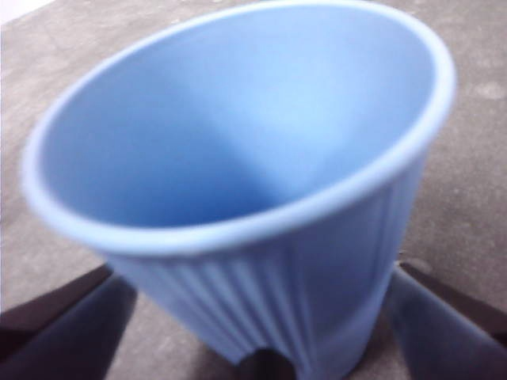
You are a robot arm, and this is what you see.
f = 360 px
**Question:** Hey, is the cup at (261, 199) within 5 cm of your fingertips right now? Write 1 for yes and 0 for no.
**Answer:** 1

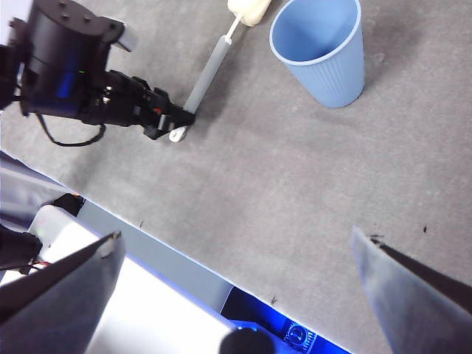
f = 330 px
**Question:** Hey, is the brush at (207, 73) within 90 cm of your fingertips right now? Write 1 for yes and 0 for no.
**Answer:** 1

